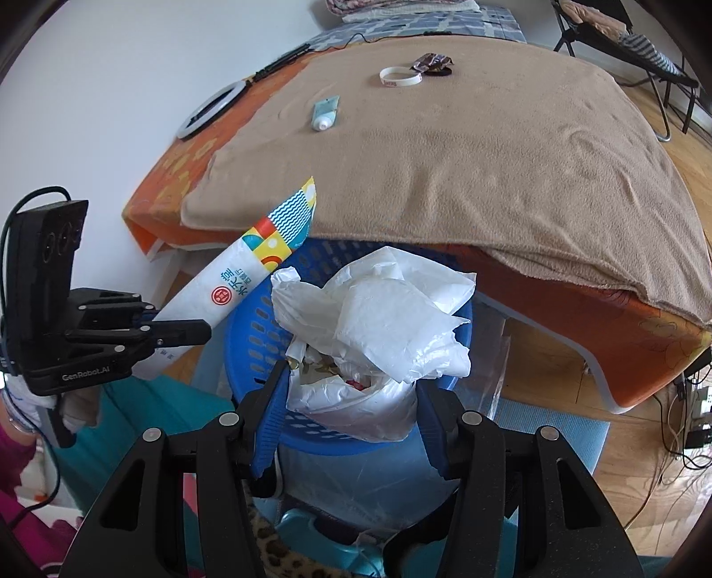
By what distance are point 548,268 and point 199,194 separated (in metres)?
0.419

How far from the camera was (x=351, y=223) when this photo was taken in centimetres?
21.2

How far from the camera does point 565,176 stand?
6.40 inches

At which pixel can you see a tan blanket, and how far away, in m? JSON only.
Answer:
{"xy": [490, 147], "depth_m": 0.195}

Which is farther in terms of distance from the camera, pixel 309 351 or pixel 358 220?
pixel 358 220

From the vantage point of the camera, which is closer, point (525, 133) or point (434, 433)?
point (434, 433)

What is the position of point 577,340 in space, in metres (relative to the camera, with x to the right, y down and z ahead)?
(0.282, 0.056, 0.250)

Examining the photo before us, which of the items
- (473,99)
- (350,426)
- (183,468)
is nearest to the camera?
(183,468)

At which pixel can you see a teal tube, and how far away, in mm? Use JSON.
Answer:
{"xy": [325, 114], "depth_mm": 266}

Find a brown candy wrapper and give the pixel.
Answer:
[430,61]

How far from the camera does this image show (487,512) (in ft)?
0.128

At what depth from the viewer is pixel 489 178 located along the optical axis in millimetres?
185

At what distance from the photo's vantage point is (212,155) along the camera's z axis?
405 millimetres

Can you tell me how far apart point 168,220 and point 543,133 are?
1.843ft

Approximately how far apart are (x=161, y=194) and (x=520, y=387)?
77.3cm

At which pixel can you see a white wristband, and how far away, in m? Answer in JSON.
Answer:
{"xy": [399, 77], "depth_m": 0.299}

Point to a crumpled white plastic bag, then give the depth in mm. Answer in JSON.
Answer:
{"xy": [378, 320], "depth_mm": 97}

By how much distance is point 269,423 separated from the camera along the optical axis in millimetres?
85

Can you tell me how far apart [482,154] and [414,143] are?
6.6cm

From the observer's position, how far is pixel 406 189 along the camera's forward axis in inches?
8.11

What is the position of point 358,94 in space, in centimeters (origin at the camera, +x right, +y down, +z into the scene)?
(1.1, -27.9, 30.4)

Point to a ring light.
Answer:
[212, 109]

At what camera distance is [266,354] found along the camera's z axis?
0.323 m
